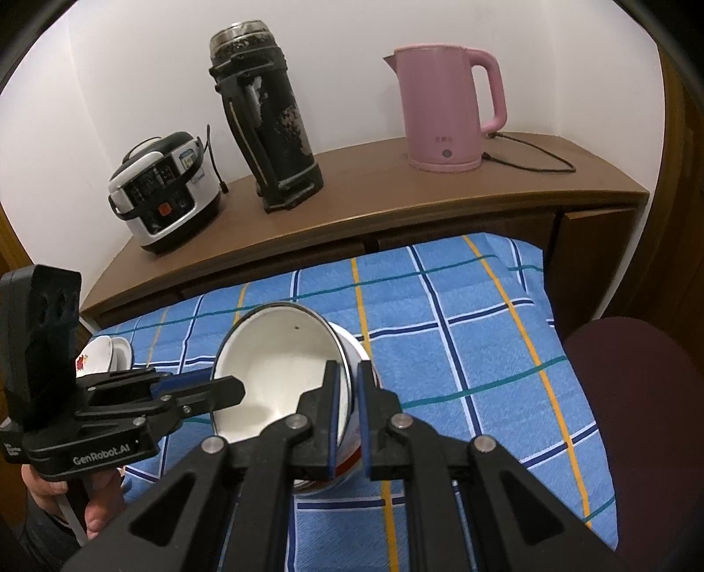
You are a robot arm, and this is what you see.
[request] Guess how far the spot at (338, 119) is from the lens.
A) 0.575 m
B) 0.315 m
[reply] A) 0.575 m
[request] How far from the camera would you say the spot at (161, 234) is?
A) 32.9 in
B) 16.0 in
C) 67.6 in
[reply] B) 16.0 in
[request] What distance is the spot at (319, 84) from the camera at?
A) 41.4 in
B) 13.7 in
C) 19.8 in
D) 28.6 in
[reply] C) 19.8 in
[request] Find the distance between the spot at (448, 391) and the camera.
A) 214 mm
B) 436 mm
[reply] A) 214 mm
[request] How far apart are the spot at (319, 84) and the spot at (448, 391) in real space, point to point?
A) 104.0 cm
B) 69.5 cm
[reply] B) 69.5 cm
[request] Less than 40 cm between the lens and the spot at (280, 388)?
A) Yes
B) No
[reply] A) Yes
